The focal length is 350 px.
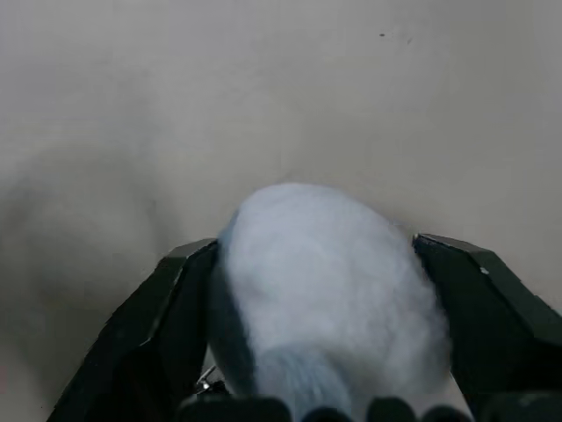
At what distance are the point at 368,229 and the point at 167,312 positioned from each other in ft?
0.16

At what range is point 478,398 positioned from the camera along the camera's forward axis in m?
0.07

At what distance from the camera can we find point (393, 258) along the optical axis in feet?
0.26

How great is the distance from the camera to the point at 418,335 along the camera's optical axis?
0.07m

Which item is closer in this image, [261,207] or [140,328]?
[140,328]

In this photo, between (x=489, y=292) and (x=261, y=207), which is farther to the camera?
(x=261, y=207)

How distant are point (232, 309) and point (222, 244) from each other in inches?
0.78

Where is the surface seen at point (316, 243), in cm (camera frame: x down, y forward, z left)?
(0.7, 7.7, -0.9)

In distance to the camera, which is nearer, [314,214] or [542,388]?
[542,388]

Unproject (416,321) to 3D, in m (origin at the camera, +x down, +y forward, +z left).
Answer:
(0.024, 0.075, -0.031)

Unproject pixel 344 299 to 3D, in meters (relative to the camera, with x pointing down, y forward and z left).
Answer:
(0.018, 0.070, -0.014)

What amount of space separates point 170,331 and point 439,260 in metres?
0.06

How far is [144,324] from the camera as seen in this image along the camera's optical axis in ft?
0.20

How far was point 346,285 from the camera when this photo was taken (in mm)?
72

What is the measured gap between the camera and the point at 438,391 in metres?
0.07

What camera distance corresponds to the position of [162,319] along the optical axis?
6.2 cm

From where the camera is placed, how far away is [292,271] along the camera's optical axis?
2.92 inches

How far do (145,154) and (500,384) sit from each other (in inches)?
4.98

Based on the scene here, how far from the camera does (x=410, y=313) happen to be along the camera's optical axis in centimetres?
7.5

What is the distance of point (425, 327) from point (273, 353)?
3.4cm
